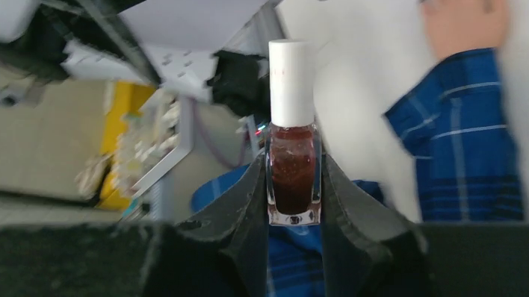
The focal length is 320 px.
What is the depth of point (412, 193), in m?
0.36
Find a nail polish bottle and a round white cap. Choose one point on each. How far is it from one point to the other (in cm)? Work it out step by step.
Nail polish bottle: at (294, 140), depth ≈ 11.4 cm
Round white cap: at (289, 60), depth ≈ 10.9 cm
Difference across the image ≈ 2.8 cm
Depth difference = 11.4 - 10.9 = 0.5 cm
Straight-line distance = √(difference across the image² + depth difference²) = √(2.8² + 0.5²) = 2.8 cm
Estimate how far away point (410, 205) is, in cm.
35.9
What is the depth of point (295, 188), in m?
0.11
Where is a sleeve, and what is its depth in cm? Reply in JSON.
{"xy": [461, 145], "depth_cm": 29.8}
